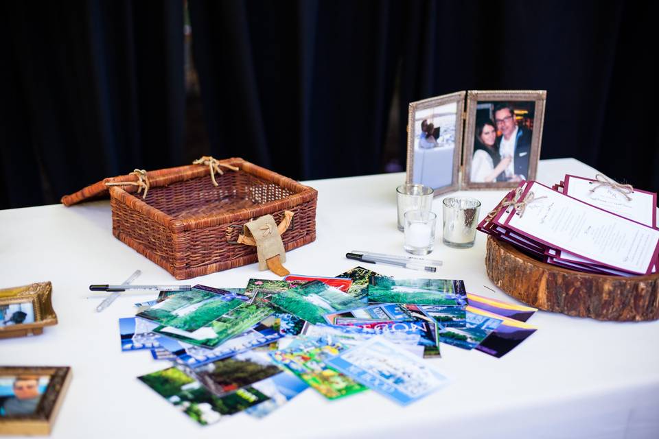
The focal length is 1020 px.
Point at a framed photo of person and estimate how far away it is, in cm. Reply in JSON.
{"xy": [436, 142], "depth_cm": 171.3}
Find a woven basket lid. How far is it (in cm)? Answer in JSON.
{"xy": [151, 174], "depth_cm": 159.2}
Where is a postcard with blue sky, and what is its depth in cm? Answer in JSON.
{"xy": [226, 348], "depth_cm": 125.3}
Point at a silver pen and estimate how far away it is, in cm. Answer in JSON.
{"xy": [137, 287], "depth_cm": 138.2}
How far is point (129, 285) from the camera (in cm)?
139.3
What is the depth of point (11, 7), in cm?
214.0
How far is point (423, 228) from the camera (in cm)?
149.5
